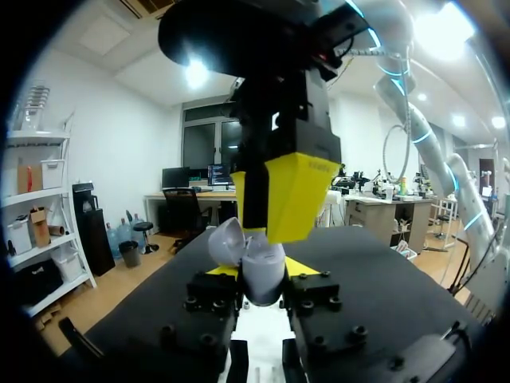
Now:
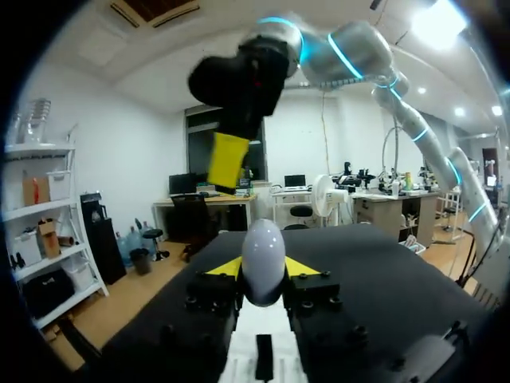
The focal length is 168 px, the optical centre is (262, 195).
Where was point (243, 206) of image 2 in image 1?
[235, 202]
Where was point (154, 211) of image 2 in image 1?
[145, 203]
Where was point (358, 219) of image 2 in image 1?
[350, 222]
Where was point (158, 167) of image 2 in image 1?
[153, 159]
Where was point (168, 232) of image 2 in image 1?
[159, 226]
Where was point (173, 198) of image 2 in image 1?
[165, 191]
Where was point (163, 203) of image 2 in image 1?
[155, 196]
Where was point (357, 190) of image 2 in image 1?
[350, 192]
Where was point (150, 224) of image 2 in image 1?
[141, 217]
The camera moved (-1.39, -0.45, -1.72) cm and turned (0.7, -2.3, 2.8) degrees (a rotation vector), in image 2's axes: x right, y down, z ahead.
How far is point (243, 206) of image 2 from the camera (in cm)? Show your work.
In image 1: (235, 202)
Lens distortion: small
With the camera's turn undone = (235, 202) rotated by (-0.7, 2.3, -2.8) degrees = (242, 205)
Parallax in x = 242 - 243 = -1 px, too small to triangulate
Depth ~ 230.5 cm
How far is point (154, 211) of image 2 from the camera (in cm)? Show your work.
In image 1: (145, 203)
Lens distortion: too large to triangulate
Depth ~ 236.5 cm
